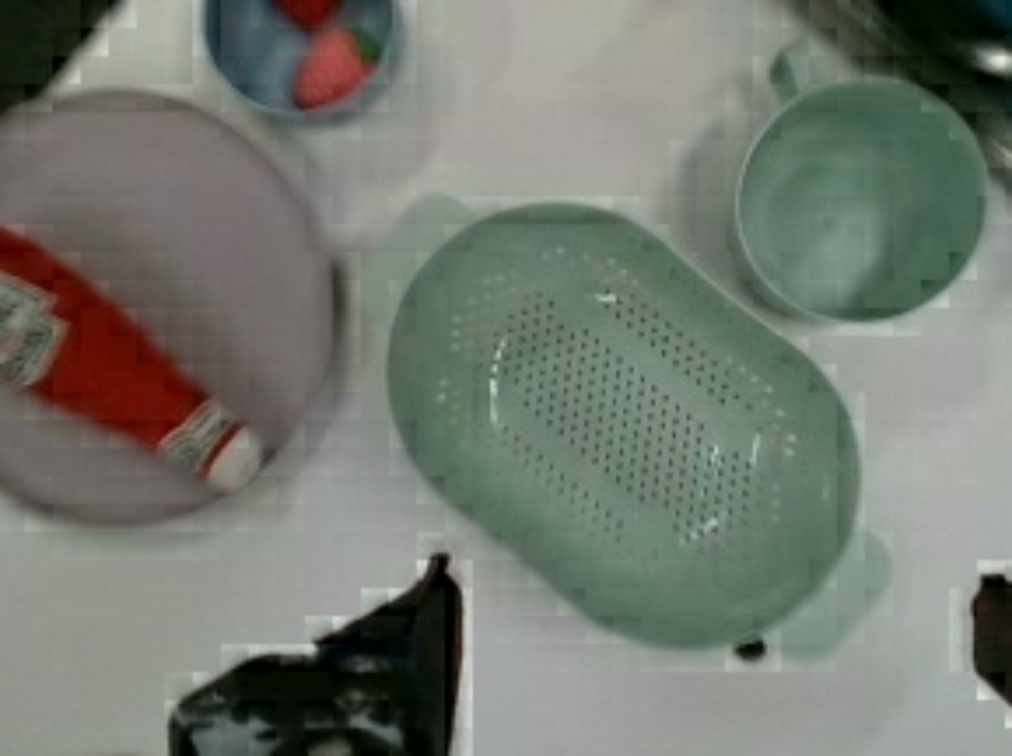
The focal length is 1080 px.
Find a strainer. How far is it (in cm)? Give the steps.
Location: (628, 428)
Endpoints: (425, 269), (819, 584)
Apparent size = √((819 − 425)² + (584 − 269)²) = 504 px
Actual size ≈ 25.9 cm
Distance from the camera = focal length × actual size ÷ apparent size = 1080 × 25.9 ÷ 504 = 55.5 cm
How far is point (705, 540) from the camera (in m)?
0.556
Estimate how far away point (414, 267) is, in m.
0.622
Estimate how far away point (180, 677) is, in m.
0.616
